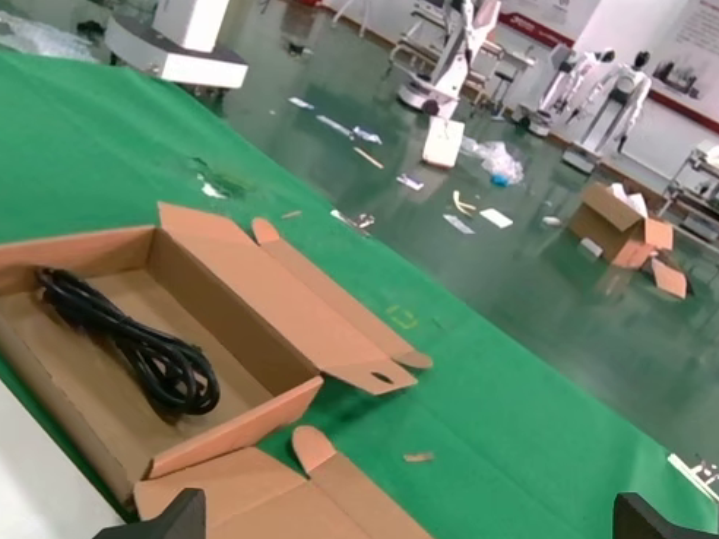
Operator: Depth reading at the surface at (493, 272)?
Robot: 3.17 m.
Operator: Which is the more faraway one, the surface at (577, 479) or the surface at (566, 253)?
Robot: The surface at (566, 253).
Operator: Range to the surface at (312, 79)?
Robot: 5.10 m.
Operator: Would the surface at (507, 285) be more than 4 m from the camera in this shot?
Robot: No.
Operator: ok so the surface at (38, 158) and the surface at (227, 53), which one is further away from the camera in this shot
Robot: The surface at (227, 53).
